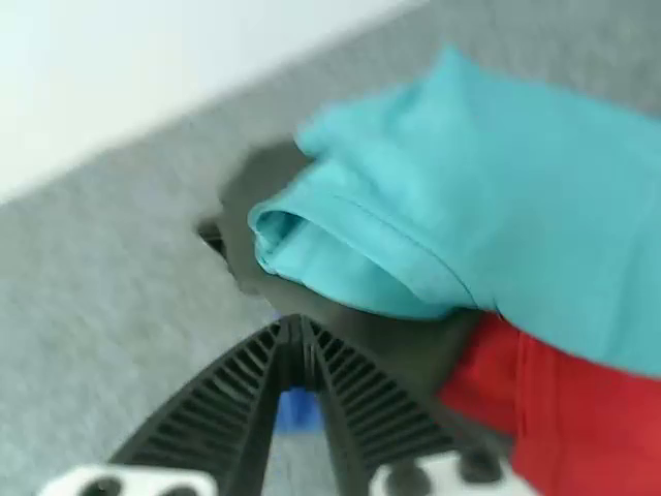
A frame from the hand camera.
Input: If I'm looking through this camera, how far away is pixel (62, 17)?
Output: approximately 0.348 metres
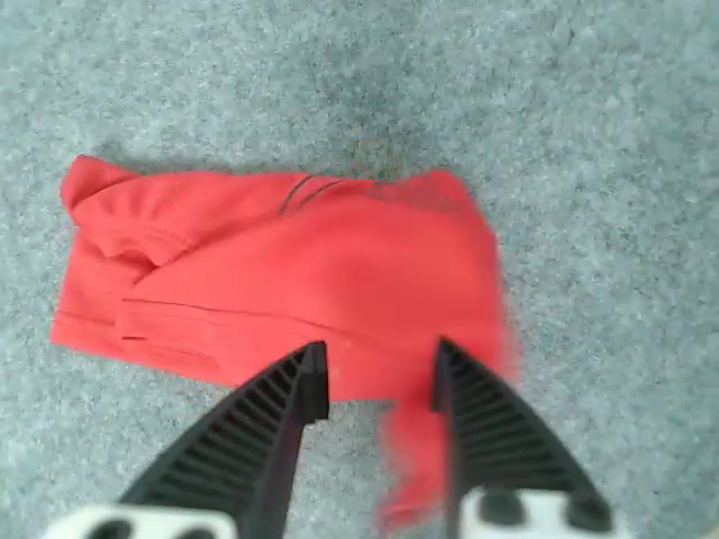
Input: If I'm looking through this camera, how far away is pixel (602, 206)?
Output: approximately 0.231 metres
